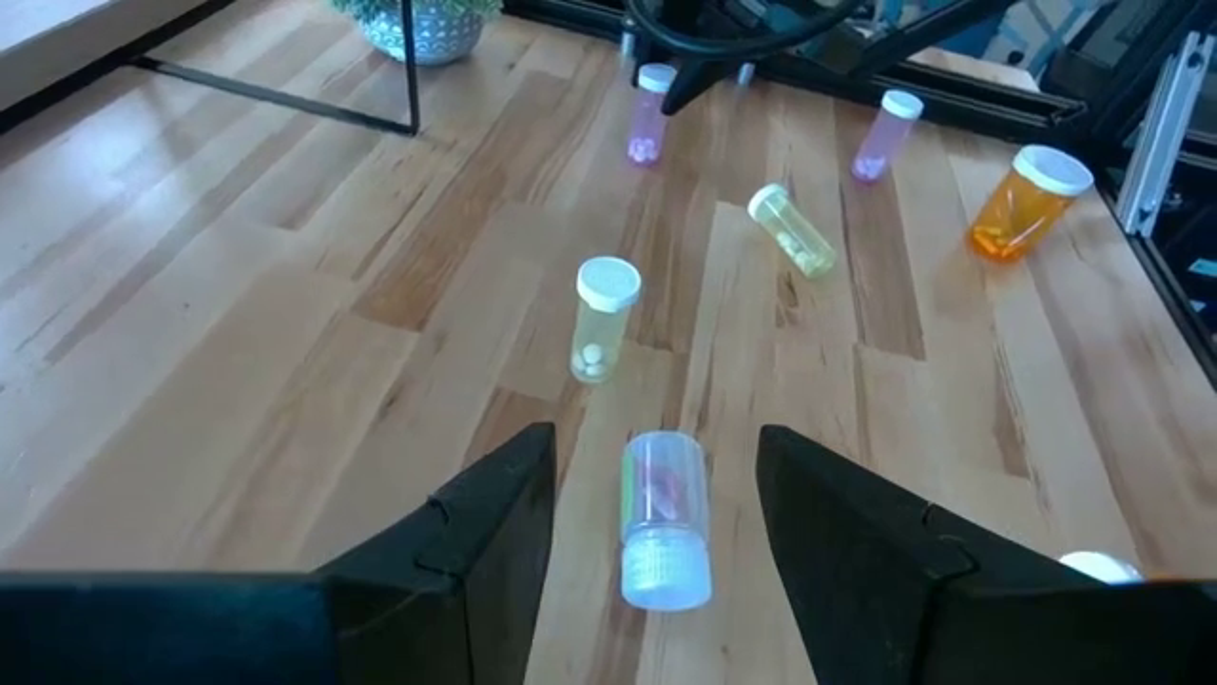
Question: If this photo were mirrored by mistake, on which side of the orange bottle @ (1046, 181) would the white cap @ (611, 278) appear, right or left?
Answer: right

Question: A tool is carried from the orange bottle @ (1046, 181) straight over to the white cap @ (611, 278). Does it head right or left in the picture?
Answer: left

Question: Leaving out the nearer of the white cap @ (611, 278) and the orange bottle @ (1046, 181) to the camera, is the white cap @ (611, 278) the one left?
Answer: no

